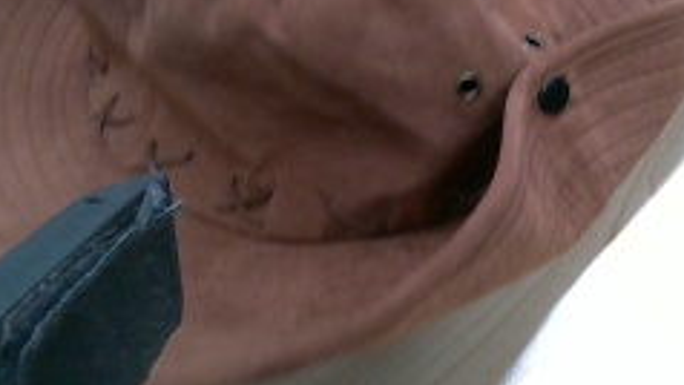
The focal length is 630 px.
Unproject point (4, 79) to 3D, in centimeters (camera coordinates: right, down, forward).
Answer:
(-13.5, -4.6, 26.1)

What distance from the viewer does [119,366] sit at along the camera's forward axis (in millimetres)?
81

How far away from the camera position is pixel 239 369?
145mm

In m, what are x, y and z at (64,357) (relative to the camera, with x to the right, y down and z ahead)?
(-0.029, 0.017, 0.070)

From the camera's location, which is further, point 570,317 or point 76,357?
point 570,317

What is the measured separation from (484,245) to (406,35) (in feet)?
0.215

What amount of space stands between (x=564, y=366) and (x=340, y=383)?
0.070 m

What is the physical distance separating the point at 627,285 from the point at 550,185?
0.052 metres

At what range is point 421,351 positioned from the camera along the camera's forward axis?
0.199 m

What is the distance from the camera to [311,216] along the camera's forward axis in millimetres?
212

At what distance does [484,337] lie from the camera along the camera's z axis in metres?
0.200

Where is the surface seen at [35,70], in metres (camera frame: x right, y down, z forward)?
(-0.126, -0.051, 0.269)

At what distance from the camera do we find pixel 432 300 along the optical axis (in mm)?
144

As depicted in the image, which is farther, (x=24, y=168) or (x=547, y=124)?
(x=24, y=168)

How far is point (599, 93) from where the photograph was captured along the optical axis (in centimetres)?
19.9

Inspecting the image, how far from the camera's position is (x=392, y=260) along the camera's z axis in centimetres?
20.3

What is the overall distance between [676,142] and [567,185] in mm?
85

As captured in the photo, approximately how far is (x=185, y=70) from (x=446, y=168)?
0.286 feet

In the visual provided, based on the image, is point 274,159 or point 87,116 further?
point 87,116

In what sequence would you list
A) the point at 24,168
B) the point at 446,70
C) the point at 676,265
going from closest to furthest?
1. the point at 446,70
2. the point at 676,265
3. the point at 24,168

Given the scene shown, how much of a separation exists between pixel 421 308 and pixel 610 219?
0.115 meters

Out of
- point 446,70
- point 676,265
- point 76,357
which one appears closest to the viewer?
point 76,357

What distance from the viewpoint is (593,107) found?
19.8 cm
